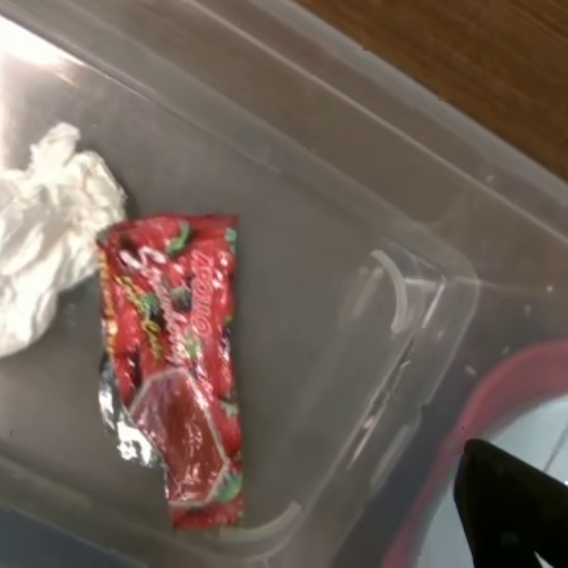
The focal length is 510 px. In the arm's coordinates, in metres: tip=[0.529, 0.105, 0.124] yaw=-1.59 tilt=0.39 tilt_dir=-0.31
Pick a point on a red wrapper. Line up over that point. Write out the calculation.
Red wrapper: at (168, 254)
Spot straight below the gripper: (177, 346)
Offset right in the image ≈ -0.004 m
Offset up in the image ≈ 0.036 m
Image right, in the arm's axes = (cos(yaw), sin(yaw)) = (cos(-1.59), sin(-1.59)) = (-0.019, -1.000)
Image up, in the arm's axes = (-sin(yaw), cos(yaw)) = (1.000, -0.019)
Move = offset right × image right + offset up × image up = -0.004 × (-0.019, -1.000) + 0.036 × (1.000, -0.019) = (0.036, 0.003) m
Target = tip + move = (0.529, 0.105) + (0.036, 0.003) = (0.565, 0.108) m
Length of the move = √(0.036² + 0.003²) = 0.036 m
Lined up already (within 0.02 m)? 0.036 ≥ 0.02, so no
